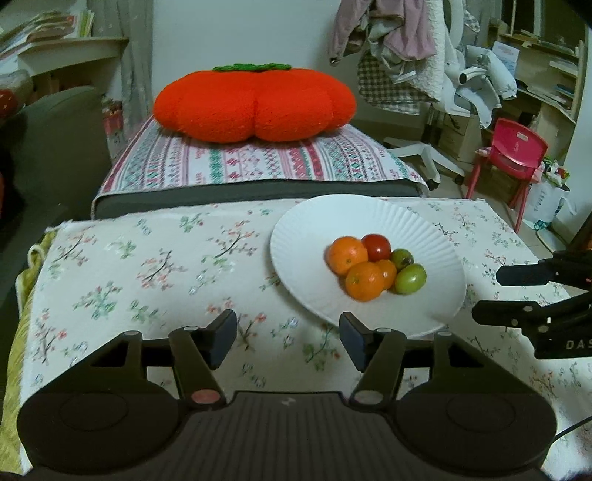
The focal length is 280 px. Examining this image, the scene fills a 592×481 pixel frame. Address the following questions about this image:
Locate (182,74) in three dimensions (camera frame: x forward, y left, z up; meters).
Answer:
(1.412, 0.677, 1.152)

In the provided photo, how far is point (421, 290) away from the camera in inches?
10.40

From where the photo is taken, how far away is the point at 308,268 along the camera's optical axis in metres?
0.274

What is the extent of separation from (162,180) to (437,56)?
3.426ft

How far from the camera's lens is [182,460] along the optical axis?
38 millimetres

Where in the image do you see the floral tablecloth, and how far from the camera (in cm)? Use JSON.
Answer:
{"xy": [148, 266], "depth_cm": 27.4}

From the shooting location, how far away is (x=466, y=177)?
4.351 ft

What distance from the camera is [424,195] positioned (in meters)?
0.476

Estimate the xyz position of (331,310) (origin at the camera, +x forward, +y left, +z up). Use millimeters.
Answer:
(224, -36, -48)

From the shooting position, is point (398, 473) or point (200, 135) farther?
point (200, 135)

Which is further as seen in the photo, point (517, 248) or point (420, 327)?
point (517, 248)

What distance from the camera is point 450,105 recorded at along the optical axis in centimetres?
90.1

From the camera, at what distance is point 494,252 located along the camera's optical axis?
0.362 m

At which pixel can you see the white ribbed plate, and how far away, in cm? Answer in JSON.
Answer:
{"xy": [315, 229], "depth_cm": 31.5}

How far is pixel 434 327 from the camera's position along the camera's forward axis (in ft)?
0.660

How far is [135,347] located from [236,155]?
356 millimetres

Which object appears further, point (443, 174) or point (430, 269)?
point (443, 174)

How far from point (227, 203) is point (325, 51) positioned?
1.690m

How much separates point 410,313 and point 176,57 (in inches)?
74.27
